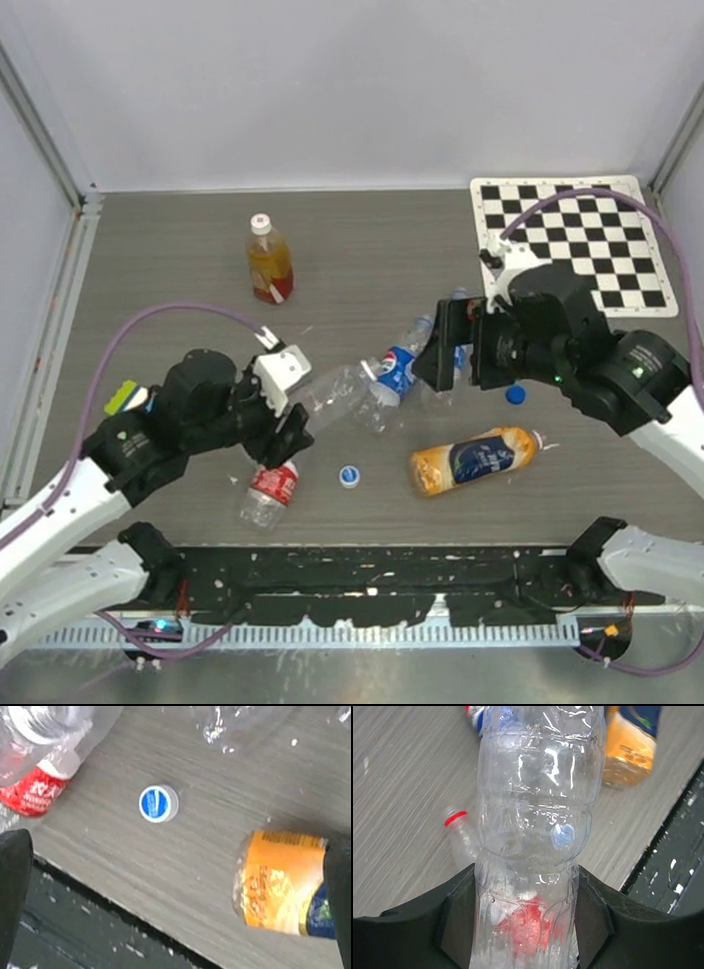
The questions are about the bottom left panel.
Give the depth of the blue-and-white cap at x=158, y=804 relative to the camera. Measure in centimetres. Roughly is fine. 42cm
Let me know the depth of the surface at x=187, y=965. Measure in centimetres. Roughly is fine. 45cm
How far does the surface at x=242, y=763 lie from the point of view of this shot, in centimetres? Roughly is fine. 40cm
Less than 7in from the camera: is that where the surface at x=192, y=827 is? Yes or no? No
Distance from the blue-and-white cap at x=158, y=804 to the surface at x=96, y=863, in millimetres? 93mm
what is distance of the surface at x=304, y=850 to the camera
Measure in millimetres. 339mm
